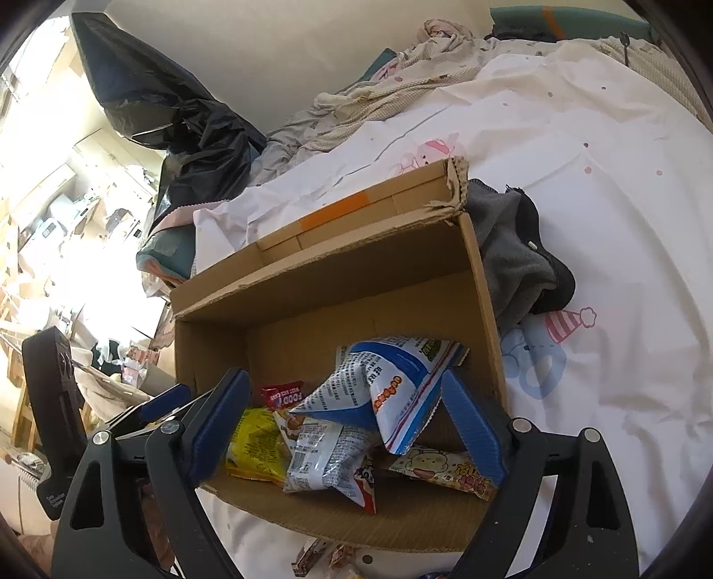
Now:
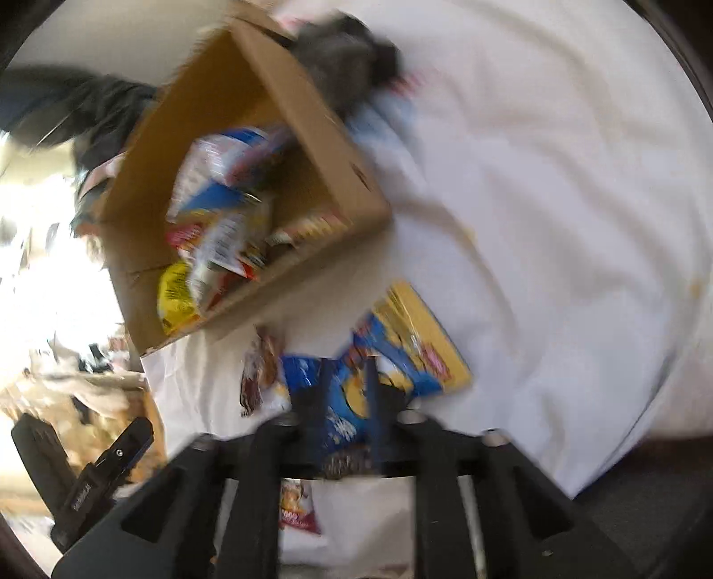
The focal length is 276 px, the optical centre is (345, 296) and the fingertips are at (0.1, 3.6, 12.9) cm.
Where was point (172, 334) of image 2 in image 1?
[234, 477]
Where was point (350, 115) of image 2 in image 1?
[499, 333]
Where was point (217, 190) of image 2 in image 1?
[358, 412]
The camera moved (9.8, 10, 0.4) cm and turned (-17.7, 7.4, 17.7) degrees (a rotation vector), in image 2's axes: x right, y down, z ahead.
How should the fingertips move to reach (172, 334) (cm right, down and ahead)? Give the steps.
Match in image 1: (234, 477)
Lens distortion: too large to triangulate
Depth by eye ≈ 26.8 cm
Right of the camera ≈ -19.8 cm
Down from the camera ≈ 4.3 cm
From the fingertips = (right, down, depth) - fingertips = (-19.8, 4.3, 26.8) - (0.1, 3.6, 12.9) = (-19.9, 0.7, 13.9) cm
Between the fingers? no
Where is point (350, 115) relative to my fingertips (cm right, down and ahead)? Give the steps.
Match in image 1: (499, 333)
Lens distortion: too large to triangulate
Depth by eye ≈ 22.5 cm
Right of the camera ≈ 0.5 cm
Down from the camera ≈ -17.6 cm
From the fingertips = (right, down, depth) - fingertips = (0.5, -17.6, 22.5) - (0.1, 3.6, 12.9) = (0.4, -21.2, 9.6) cm
Between the fingers? no
